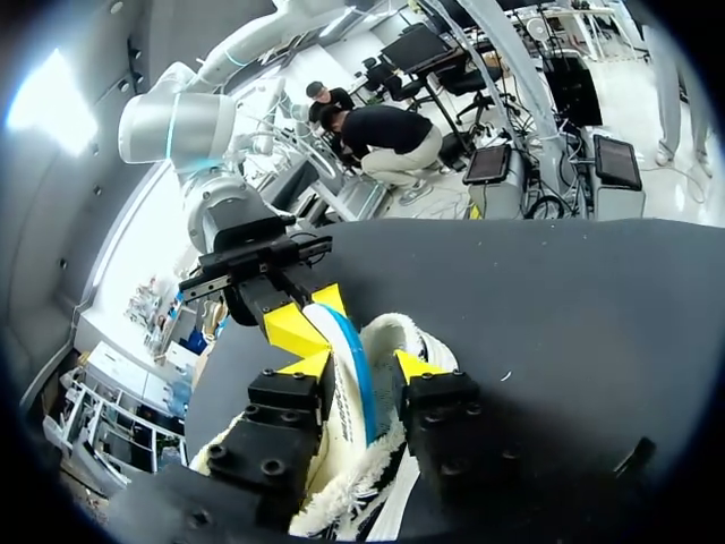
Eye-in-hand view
Of the pair point (480, 427) and point (531, 135), the one farther out is point (531, 135).
Of point (333, 365) and point (305, 168), the more distant from the viewpoint is point (305, 168).
Looking through the camera, point (167, 299) is about 3.393 meters away.
Measured point to point, point (480, 427) and point (448, 173) are 1.881 meters apart.
Looking at point (448, 173) and point (402, 295), the camera sits closer to point (402, 295).
